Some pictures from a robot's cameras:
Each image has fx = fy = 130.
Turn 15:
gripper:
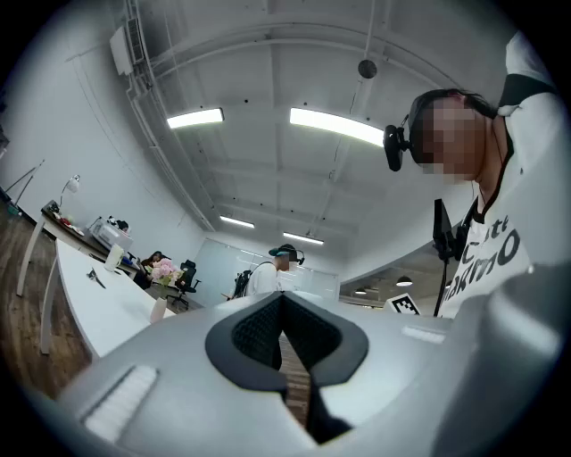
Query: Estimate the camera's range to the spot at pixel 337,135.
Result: 2.09 metres
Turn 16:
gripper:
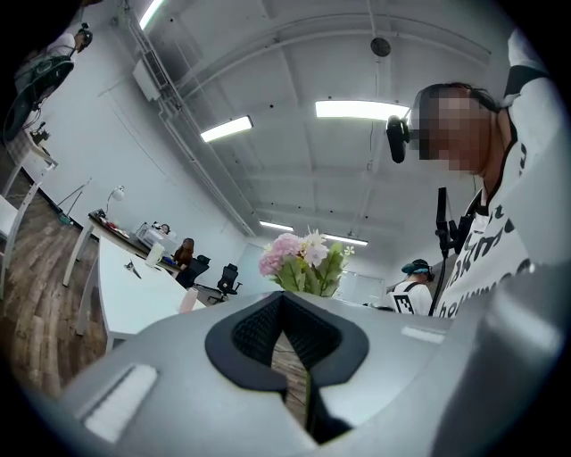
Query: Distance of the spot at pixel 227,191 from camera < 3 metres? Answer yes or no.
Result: no
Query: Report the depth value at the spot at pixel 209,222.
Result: 3.88 metres
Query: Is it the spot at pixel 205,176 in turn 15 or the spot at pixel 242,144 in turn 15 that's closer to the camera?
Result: the spot at pixel 242,144 in turn 15
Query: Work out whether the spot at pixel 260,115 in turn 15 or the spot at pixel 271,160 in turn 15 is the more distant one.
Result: the spot at pixel 271,160 in turn 15
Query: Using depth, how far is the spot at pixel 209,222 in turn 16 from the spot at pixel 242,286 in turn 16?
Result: 2.50 metres
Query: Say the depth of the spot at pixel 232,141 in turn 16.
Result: 2.96 metres
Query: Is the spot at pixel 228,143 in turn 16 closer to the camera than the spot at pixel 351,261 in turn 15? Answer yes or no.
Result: yes
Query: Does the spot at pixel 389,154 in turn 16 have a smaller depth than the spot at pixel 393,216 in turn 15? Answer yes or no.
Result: yes
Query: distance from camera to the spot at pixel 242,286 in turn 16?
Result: 4.46 metres
